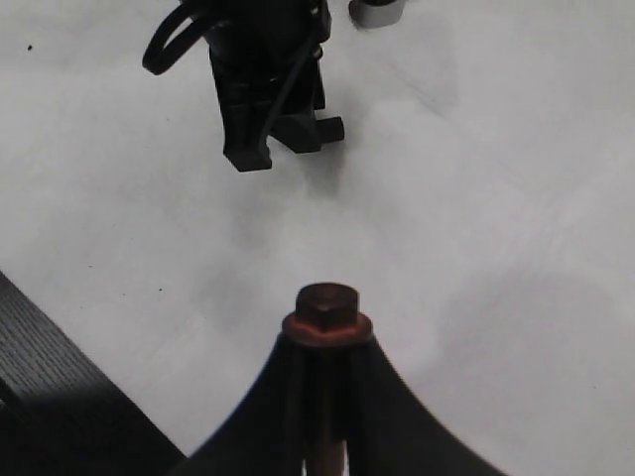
Tell me the distance from the camera to point 329,76. A rough figure will do. Reply in plain English. Answer: From where the picture was taken, point 329,76 is about 38 cm away.
Range to the rust-brown bolt at 327,310? A rough figure will do. Reply in plain English. Answer: The distance from the camera to the rust-brown bolt at 327,310 is 10 cm.
What distance separates point 144,421 from the camera? A rough figure will do. Reply in plain English. Answer: The scene depth at point 144,421 is 32 cm.
